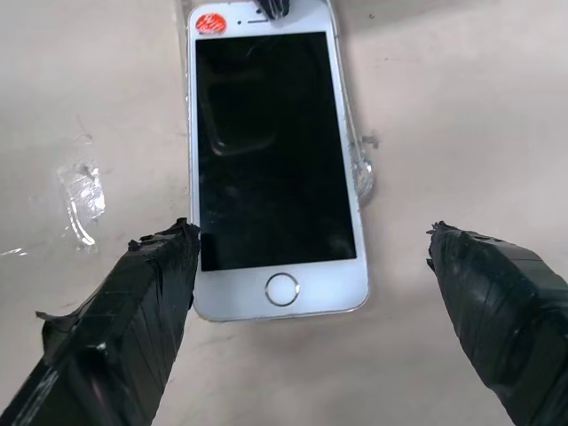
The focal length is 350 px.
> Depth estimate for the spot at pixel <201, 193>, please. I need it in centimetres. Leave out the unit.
12.4
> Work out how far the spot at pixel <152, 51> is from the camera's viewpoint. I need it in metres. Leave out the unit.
0.140
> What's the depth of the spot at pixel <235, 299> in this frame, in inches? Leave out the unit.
4.5
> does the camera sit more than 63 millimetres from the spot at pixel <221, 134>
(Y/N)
Y
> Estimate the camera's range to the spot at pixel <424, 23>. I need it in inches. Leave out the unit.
5.7
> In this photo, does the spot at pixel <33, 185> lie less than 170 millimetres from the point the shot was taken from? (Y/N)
Y
